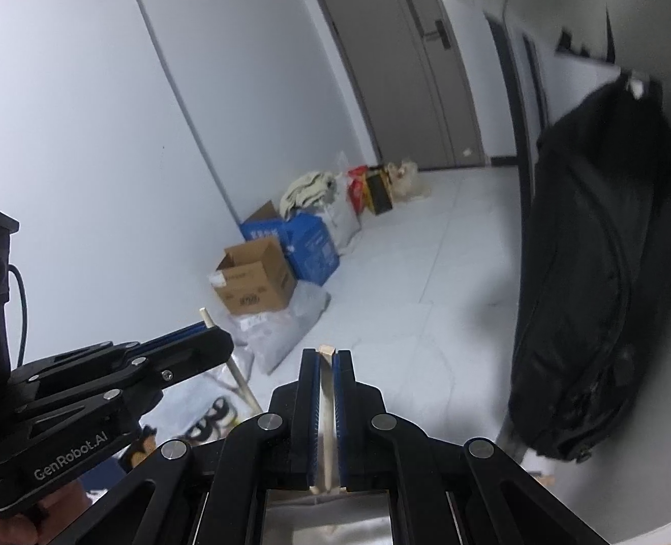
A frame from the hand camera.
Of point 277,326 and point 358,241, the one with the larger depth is point 358,241.
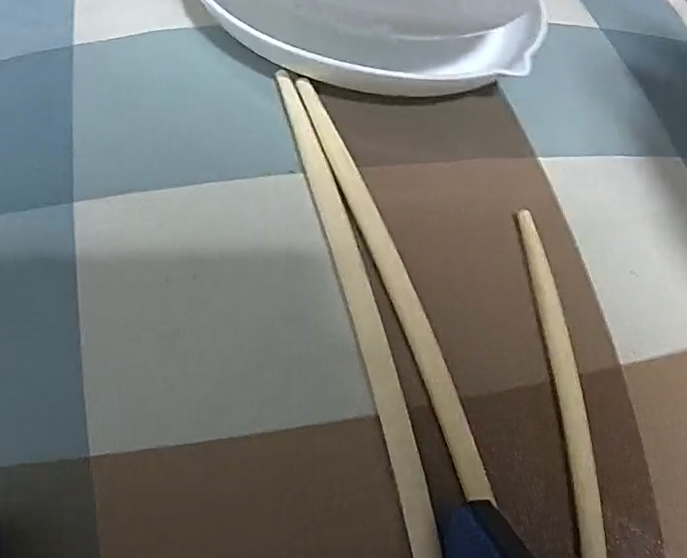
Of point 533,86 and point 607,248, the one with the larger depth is point 533,86.
